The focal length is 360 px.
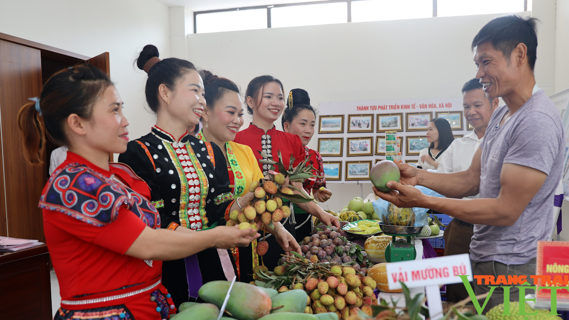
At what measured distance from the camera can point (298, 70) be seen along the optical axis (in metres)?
6.23

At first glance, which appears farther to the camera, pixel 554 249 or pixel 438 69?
pixel 438 69

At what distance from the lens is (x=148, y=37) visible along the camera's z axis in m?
6.09

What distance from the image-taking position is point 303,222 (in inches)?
96.7

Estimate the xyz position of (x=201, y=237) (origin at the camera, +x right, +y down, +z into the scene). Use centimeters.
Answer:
(-25, 23, 108)

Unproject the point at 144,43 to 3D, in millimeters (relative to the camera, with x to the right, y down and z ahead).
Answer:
(-2286, -1908, 5965)

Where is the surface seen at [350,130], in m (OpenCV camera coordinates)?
(1.04, -0.48, 5.81)

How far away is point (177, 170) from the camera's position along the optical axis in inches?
55.6

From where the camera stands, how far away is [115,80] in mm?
5336

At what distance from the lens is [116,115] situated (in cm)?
108

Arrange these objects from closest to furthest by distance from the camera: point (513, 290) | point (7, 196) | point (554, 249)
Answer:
point (554, 249) → point (513, 290) → point (7, 196)

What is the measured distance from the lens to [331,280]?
129cm

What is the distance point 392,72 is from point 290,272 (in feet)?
16.9

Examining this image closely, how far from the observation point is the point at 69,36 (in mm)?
4500

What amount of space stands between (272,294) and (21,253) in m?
2.01

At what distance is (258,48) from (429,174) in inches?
203

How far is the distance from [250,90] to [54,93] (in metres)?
1.64

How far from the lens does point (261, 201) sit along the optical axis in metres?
1.31

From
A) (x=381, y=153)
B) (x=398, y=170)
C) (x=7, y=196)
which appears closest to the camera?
(x=398, y=170)

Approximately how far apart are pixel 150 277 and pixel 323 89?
212 inches

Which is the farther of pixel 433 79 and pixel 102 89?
pixel 433 79

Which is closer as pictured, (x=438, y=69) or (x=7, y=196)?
(x=7, y=196)

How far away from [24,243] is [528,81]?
9.67 ft
